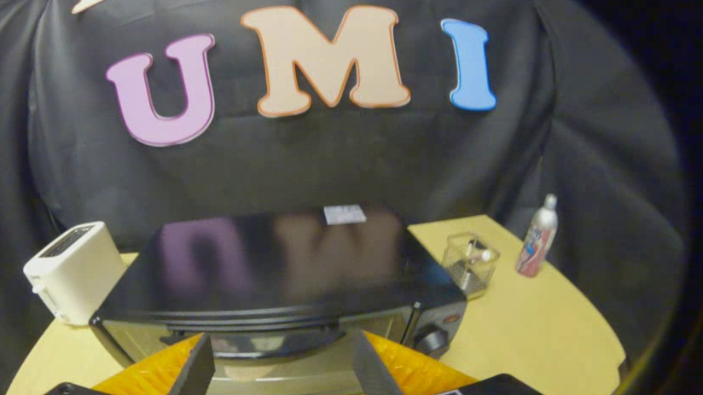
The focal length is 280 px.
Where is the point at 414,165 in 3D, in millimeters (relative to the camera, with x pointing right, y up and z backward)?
(162, 93, -700)

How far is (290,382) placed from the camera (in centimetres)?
21.2

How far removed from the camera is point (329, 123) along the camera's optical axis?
2.013 feet

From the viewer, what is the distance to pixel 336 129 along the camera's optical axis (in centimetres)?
62.2

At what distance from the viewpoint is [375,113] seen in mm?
625

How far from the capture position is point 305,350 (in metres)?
0.163

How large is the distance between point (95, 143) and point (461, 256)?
91.0 cm

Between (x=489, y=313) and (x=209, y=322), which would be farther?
(x=489, y=313)

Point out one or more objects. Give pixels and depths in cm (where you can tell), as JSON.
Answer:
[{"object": "door handle", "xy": [256, 352], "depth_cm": 15.6}, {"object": "white pop-up toaster", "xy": [74, 271], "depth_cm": 27.1}, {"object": "black toaster oven", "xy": [278, 275], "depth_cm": 21.6}, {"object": "spray bottle", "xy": [539, 237]}, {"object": "knob", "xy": [432, 339], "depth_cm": 19.6}, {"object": "clear plastic box", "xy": [472, 262]}]

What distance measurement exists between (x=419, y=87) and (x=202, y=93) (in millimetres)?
501

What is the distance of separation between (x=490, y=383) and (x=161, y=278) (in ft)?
0.850

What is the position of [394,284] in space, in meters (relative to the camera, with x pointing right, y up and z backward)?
(0.036, -0.076, -0.209)

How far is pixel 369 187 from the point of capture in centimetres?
69.9

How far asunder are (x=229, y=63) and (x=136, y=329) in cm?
59.7

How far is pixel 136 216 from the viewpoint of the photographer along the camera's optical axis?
1.945ft

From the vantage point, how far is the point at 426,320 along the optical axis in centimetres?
19.0
